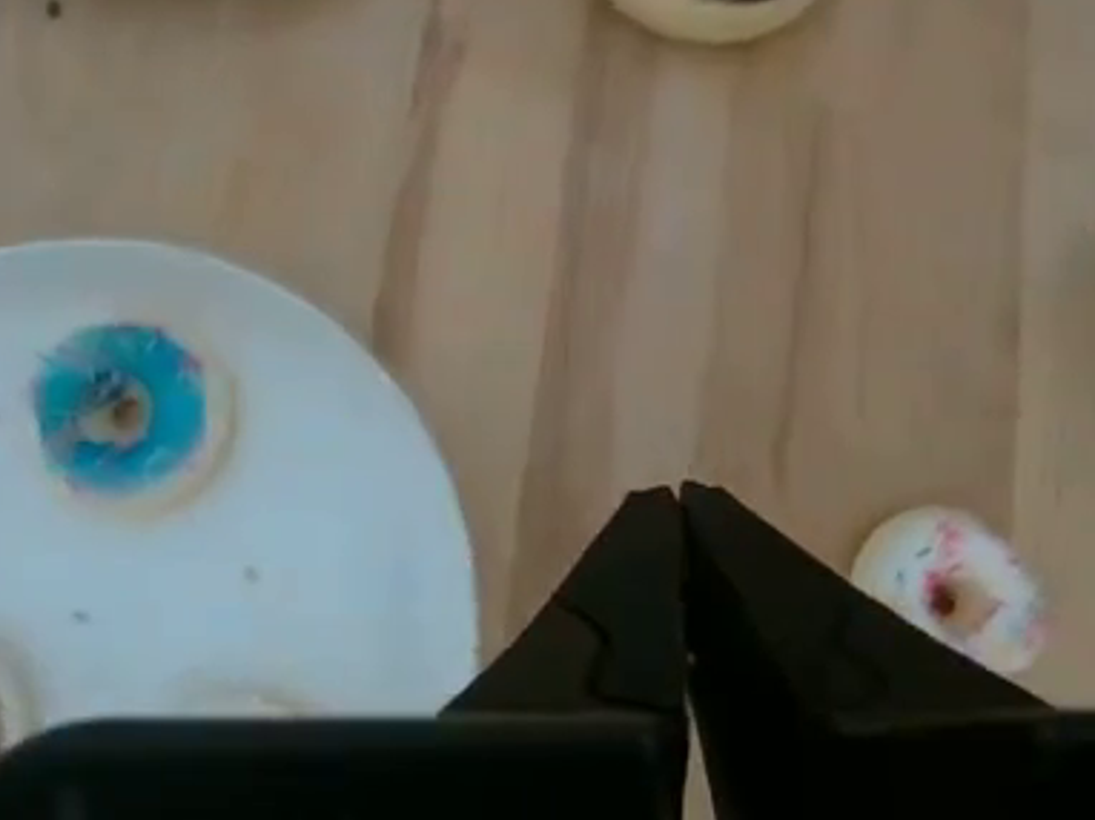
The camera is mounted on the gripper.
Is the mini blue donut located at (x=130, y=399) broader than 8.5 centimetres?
nope
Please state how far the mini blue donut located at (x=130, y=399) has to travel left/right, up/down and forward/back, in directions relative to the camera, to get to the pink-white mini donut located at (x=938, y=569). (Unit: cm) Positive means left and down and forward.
[-21.3, +4.6, +1.0]
